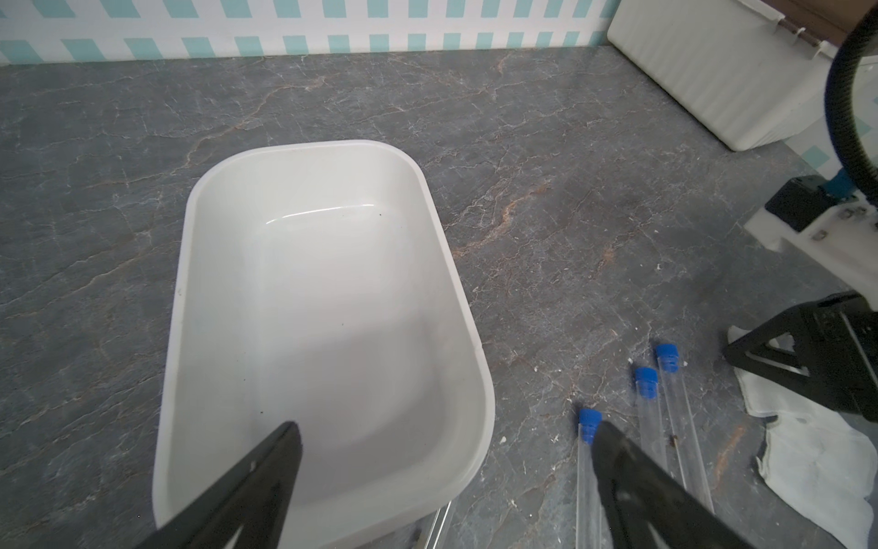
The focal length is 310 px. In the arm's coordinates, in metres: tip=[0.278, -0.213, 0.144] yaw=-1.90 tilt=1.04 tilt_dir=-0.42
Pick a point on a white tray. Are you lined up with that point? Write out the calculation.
White tray: pixel (327, 148)
Going straight down, the gripper lands at: (411, 459)
Error right in the picture ≈ -0.082 m
Error up in the picture ≈ 0.196 m
Picture right, in the arm's axes = (cos(yaw), sin(yaw)) = (cos(-1.90), sin(-1.90)) = (-0.323, -0.946)
Picture up, in the arm's axes = (-sin(yaw), cos(yaw)) = (0.946, -0.323)
Move = error right × picture right + error up × picture up = -0.082 × (-0.323, -0.946) + 0.196 × (0.946, -0.323) = (0.212, 0.014) m
Goal = tip + move = (0.278, -0.213) + (0.212, 0.014) = (0.490, -0.199) m
Length of the move = √(0.212² + 0.014²) = 0.212 m
Lined up (within 0.02 m)? 0.212 ≥ 0.02, so no
